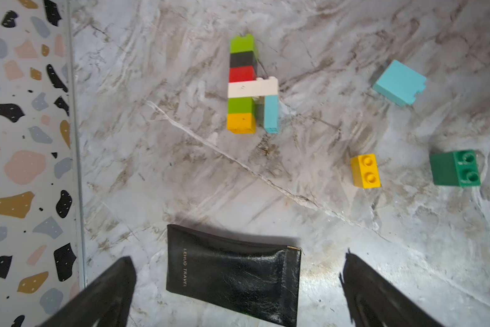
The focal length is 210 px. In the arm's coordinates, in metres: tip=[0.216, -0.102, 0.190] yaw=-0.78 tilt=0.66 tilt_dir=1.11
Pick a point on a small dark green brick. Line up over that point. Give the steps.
Small dark green brick: at (455, 171)
Spot straight below the gripper: (273, 210)
Gap right in the image ≈ 0.180 m
Gap up in the image ≈ 0.044 m
Image right, in the arm's axes = (cos(yaw), sin(yaw)) = (cos(-0.78), sin(-0.78)) = (0.711, -0.703)
Image up, in the arm's axes = (-sin(yaw), cos(yaw)) = (0.703, 0.711)
Move = gap right × image right + gap up × image up = 0.180 × (0.711, -0.703) + 0.044 × (0.703, 0.711) = (0.159, -0.095) m
Target = tip + move = (0.216, -0.102) + (0.159, -0.095) = (0.375, -0.197) m
Distance to move = √(0.159² + (-0.095)²) = 0.185 m
Lined up already (within 0.02 m)? 0.185 ≥ 0.02, so no
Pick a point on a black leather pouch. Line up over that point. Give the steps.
Black leather pouch: at (240, 275)
Spot straight below the gripper: (273, 210)
Gap right in the image ≈ -0.040 m
Gap up in the image ≈ -0.070 m
Image right, in the arm's axes = (cos(yaw), sin(yaw)) = (cos(-0.78), sin(-0.78)) = (0.711, -0.703)
Image up, in the arm's axes = (-sin(yaw), cos(yaw)) = (0.703, 0.711)
Move = gap right × image right + gap up × image up = -0.040 × (0.711, -0.703) + (-0.070) × (0.703, 0.711) = (-0.078, -0.022) m
Target = tip + move = (0.216, -0.102) + (-0.078, -0.022) = (0.138, -0.124) m
Distance to move = √((-0.078)² + (-0.022)²) = 0.081 m
Lined up already (within 0.02 m)? 0.081 ≥ 0.02, so no
